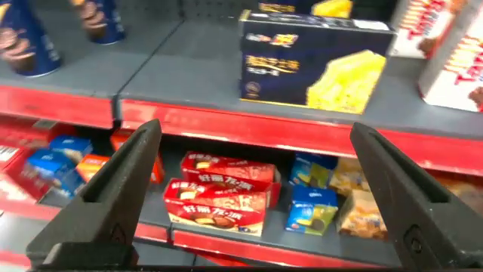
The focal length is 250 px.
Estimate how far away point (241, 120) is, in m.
0.278
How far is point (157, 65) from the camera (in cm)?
35.2
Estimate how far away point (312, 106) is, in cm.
27.8
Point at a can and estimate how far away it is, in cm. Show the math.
Position in the image: (98, 11)
Endpoints: (82, 25), (117, 12)
Apparent span = sqrt((117 - 82)**2 + (25 - 12)**2) = 37 px
True span ~ 5.5 cm
Distance from the camera = focal length * true span / apparent span = 250 * 5.5 / 37 = 37.2 cm
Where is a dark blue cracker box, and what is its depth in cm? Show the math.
Position in the image: (314, 208)
Endpoints: (291, 206), (334, 214)
Apparent span = sqrt((334 - 291)**2 + (214 - 206)**2) = 44 px
True span ~ 8.2 cm
Distance from the camera = focal length * true span / apparent span = 250 * 8.2 / 44 = 46.6 cm
